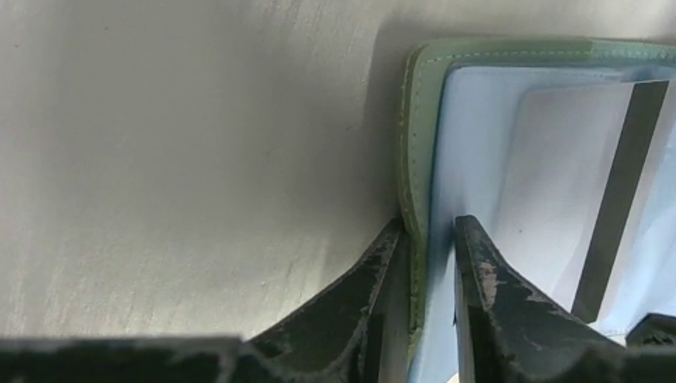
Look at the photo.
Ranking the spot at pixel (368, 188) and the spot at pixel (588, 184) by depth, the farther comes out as the spot at pixel (588, 184).
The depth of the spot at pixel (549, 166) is 15.5 centimetres.
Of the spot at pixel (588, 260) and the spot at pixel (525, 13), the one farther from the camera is the spot at pixel (588, 260).
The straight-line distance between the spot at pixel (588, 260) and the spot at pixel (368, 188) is 8.2 centimetres.
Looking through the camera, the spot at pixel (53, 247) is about 11.8 centimetres away.
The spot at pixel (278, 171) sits 12.8 centimetres from the camera.
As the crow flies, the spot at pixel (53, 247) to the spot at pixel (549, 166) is 11.3 centimetres.
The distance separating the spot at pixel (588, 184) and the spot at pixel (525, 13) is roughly 5.7 centimetres.
